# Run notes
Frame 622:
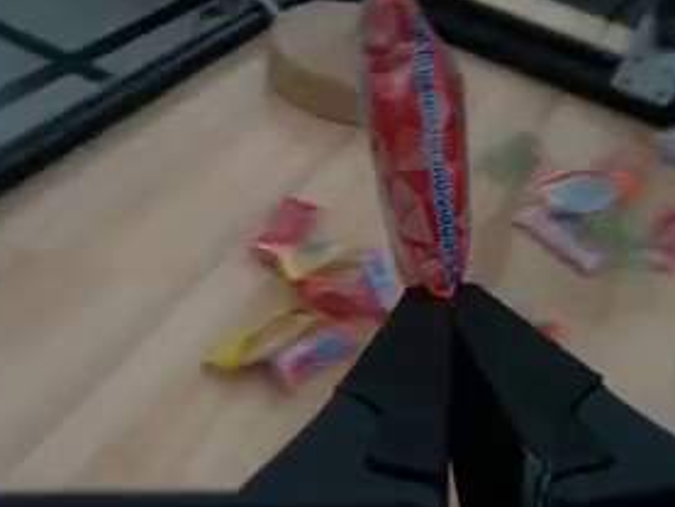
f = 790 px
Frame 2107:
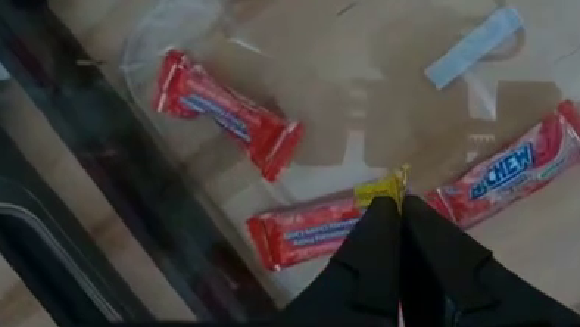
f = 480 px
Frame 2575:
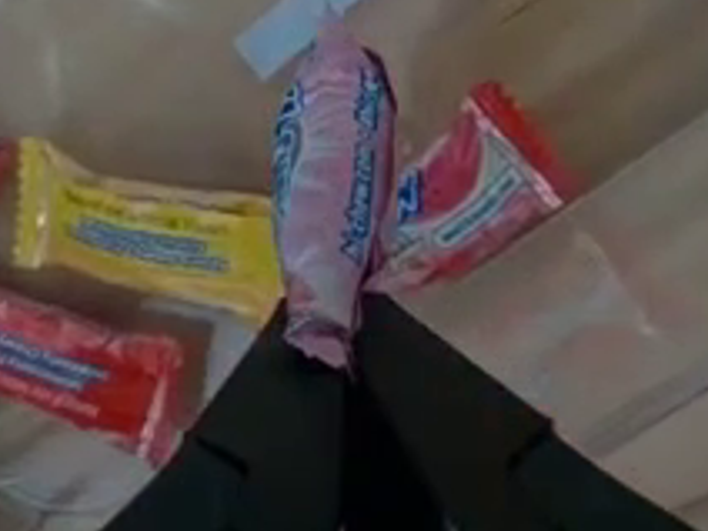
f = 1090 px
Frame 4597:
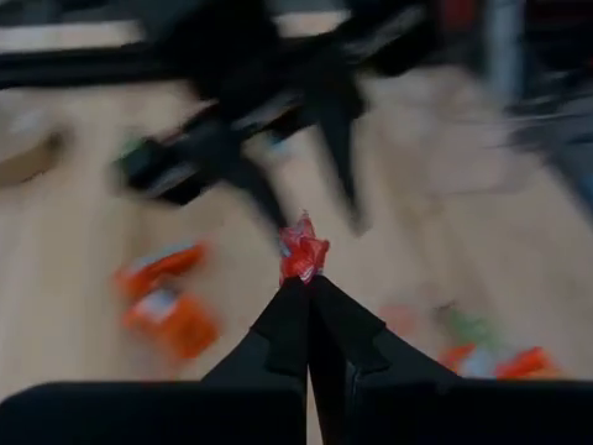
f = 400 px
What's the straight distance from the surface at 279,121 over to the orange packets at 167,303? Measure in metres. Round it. It's about 0.18 meters.
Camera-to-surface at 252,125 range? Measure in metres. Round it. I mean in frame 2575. I'd estimate 0.20 meters.
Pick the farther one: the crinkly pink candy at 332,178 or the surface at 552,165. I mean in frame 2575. The surface at 552,165 is farther.
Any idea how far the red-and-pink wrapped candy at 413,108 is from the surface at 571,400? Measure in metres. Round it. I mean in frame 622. 0.04 meters or so.
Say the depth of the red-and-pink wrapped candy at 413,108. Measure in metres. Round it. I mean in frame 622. The camera is 0.10 meters from the red-and-pink wrapped candy at 413,108.
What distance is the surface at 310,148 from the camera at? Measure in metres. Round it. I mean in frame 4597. Somewhere near 0.48 meters.
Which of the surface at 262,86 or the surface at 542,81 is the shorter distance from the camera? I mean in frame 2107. It looks like the surface at 542,81 is nearer.
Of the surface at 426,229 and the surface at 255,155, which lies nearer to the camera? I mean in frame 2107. The surface at 426,229 is nearer.
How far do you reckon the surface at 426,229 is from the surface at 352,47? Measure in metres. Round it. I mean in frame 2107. I'd say 0.11 meters.
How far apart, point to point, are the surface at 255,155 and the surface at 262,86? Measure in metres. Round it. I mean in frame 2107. It's about 0.03 meters.
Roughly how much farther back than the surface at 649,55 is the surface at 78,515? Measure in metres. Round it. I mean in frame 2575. 0.04 meters.
